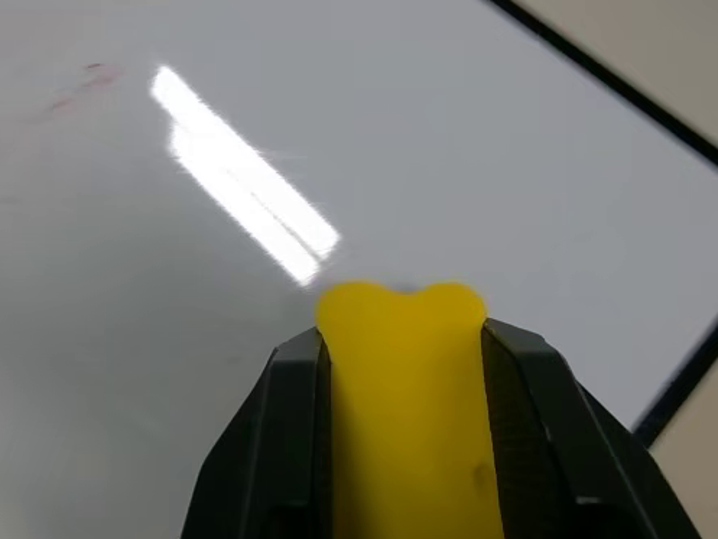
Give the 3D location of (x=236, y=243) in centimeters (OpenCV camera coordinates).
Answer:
(-2.8, -0.6, 12.8)

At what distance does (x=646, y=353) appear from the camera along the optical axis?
0.120 meters

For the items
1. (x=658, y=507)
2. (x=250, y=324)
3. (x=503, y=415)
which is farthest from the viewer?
(x=250, y=324)

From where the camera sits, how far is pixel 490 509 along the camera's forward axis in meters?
0.085

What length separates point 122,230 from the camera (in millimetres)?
127

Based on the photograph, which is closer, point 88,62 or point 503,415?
point 503,415

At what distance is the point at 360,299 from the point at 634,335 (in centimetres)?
6.4

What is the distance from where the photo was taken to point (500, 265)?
128mm

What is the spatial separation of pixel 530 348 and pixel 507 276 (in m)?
0.047

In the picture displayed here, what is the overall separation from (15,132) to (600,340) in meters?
0.141

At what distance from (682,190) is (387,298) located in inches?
3.17

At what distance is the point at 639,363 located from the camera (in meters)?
0.120

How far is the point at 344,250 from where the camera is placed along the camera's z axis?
129 millimetres

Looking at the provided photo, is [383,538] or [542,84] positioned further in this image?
[542,84]

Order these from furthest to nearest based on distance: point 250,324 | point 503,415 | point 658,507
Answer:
point 250,324 → point 503,415 → point 658,507

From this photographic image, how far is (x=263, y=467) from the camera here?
0.211ft

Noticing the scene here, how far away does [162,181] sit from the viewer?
5.14 inches

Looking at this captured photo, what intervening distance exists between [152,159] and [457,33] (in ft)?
0.259

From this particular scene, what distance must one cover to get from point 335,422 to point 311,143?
0.070 meters

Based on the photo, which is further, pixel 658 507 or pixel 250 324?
pixel 250 324

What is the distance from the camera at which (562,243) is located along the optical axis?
0.420 ft

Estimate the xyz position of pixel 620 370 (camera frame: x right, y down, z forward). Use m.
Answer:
(0.055, 0.021, 0.119)

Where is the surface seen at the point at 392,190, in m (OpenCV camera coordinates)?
(0.008, -0.018, 0.132)
